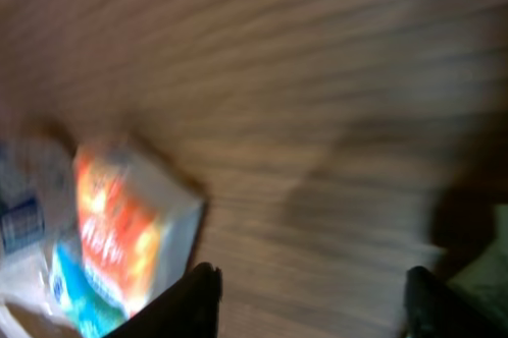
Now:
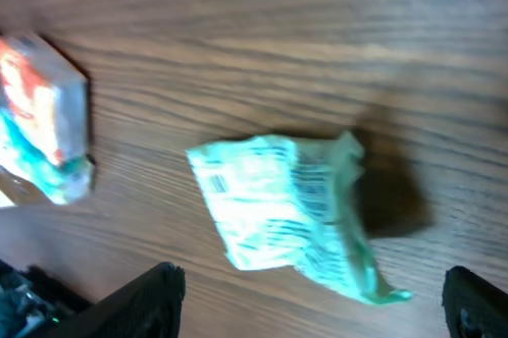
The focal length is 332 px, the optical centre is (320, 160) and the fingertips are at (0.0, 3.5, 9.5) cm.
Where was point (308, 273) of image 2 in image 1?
out of view
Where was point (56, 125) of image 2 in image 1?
[153, 277]
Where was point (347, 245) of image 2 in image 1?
out of view
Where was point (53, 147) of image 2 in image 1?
[137, 306]
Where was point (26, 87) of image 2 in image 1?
[118, 225]
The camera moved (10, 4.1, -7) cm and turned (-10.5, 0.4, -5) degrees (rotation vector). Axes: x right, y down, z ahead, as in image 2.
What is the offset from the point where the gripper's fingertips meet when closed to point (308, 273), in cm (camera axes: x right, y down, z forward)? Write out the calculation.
Match in image 1: out of view, so can't triangulate
Depth by eye ≈ 14.1 cm
Right of the camera = (x - centre x) · depth / focal length = (308 - 320) · 14.1 / 332 = -0.5 cm
Down from the camera = (y - centre y) · depth / focal length = (273 - 160) · 14.1 / 332 = 4.8 cm
From the fingertips = (right, down, depth) - fingertips = (-0.5, 4.8, 14.1) - (0.0, 3.5, 9.5) = (-0.5, 1.3, 4.6) cm
Between the fingers? no
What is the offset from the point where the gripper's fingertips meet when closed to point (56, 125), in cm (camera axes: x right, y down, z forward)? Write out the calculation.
Match in image 1: (153, 277)
Lens distortion: small
Without the rotation = (153, 277) rotated by (10.5, -0.4, 5) degrees = (151, 198)
Disparity in x = 151 - 56 = 95 px
Pixels from centre = 151 - 320 = -169 px
Depth = (focal length · move right - pixels from centre · move ahead) / disparity = (332 · 10 - (-169) · (-7)) / 95 = (3320 - 1183) / 95 = 2137 / 95 = 22.5 cm
Right of the camera ≈ -18.1 cm
Down from the camera ≈ -2.4 cm
From the fingertips = (right, down, depth) - fingertips = (-18.1, -2.4, 22.5) - (0.0, 3.5, 9.5) = (-18.1, -5.9, 13.0) cm
Between the fingers? no
